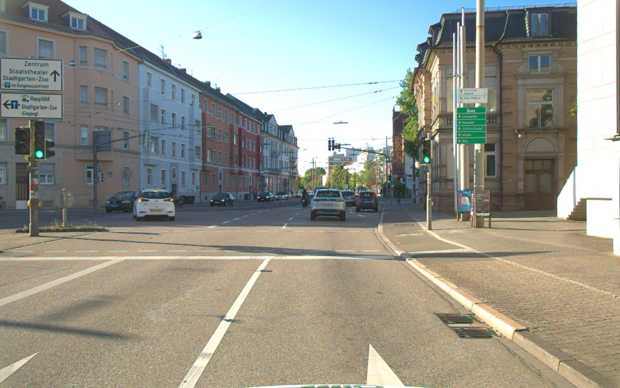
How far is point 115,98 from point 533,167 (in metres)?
38.1

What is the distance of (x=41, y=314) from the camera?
625cm

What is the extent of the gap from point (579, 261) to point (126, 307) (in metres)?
8.06

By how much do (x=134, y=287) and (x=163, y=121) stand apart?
56538 millimetres

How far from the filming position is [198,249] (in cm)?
1298

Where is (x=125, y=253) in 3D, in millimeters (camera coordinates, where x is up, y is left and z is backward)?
(-1370, 4382, -12026)

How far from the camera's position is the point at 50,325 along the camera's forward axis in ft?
19.0

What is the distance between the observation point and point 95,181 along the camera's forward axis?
149 feet

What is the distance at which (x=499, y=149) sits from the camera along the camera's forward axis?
1296 inches

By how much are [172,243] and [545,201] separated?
25846mm

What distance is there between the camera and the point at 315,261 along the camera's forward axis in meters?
11.3

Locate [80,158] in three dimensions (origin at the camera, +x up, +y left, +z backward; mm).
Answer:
(2755, 21073, -46761)

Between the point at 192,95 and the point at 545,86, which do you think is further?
the point at 192,95

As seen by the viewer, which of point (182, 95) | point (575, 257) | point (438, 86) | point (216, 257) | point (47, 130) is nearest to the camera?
point (575, 257)

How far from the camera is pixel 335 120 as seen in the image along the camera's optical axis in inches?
2213

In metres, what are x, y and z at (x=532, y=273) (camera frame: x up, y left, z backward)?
(-1.34, -3.69, -8.84)

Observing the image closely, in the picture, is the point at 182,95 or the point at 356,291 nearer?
the point at 356,291

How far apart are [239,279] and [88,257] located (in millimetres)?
4269

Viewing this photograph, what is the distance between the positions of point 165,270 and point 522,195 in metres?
27.3

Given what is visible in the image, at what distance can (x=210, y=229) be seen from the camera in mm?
19214

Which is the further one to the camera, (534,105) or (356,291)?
(534,105)

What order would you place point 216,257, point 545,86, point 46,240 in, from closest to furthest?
point 216,257 → point 46,240 → point 545,86

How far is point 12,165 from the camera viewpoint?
42889mm
